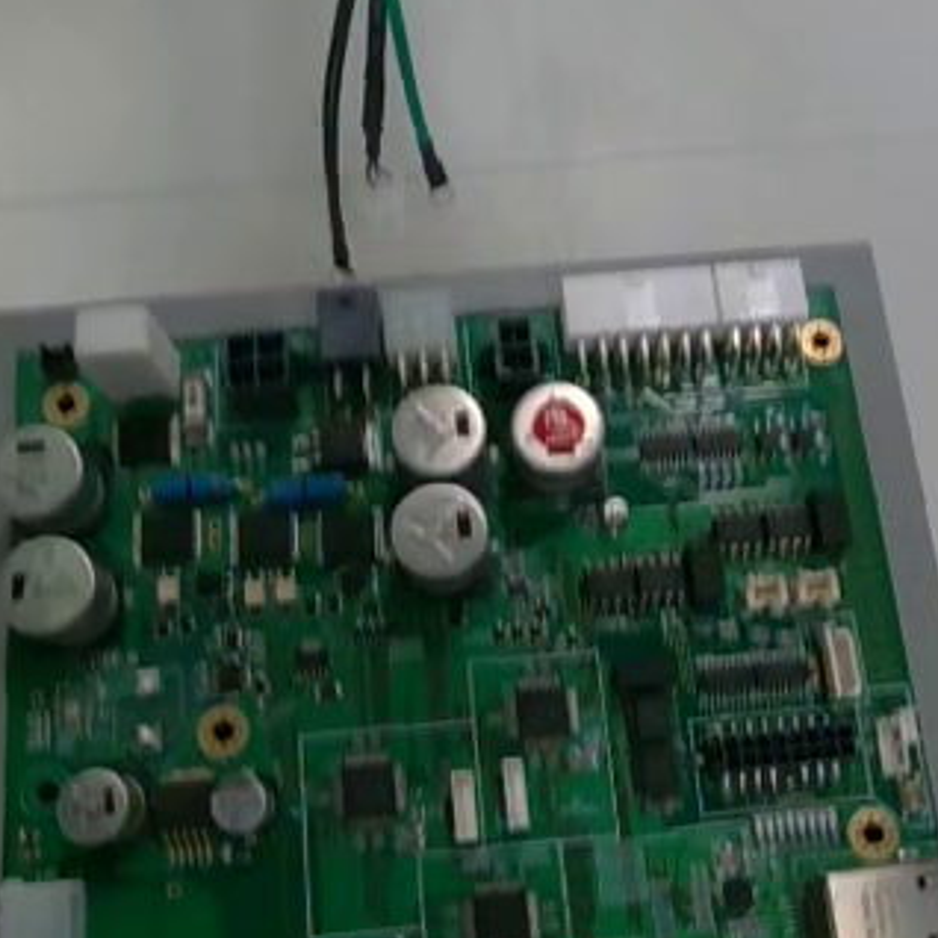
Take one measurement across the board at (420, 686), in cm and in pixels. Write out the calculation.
True size ≈ 17.2 cm
Endpoints: (6, 722), (903, 645)
Size in pixels = √((903 - 6)² + (722 - 645)²) = 900 px
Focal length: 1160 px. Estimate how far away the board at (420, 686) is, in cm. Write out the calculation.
Depth = focal length · true size / size in pixels = 1160 · 17.2 / 900 = 22.2 cm
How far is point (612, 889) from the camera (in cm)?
21.2
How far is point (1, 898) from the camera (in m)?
0.20
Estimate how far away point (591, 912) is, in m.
0.21
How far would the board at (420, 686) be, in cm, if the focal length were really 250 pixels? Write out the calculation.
Depth = focal length · true size / size in pixels = 250 · 17.2 / 900 = 4.8 cm
